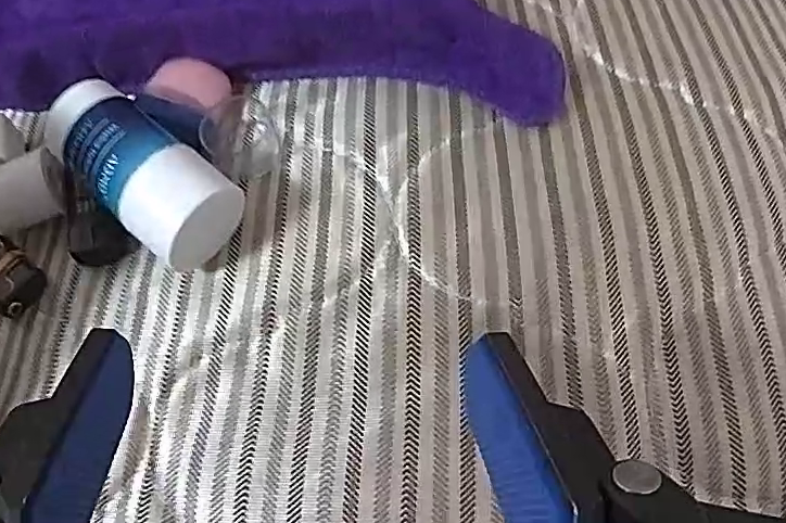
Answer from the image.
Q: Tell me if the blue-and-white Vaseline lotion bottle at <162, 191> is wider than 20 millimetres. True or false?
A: true
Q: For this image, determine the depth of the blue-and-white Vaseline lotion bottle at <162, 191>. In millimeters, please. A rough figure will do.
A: 211 millimetres
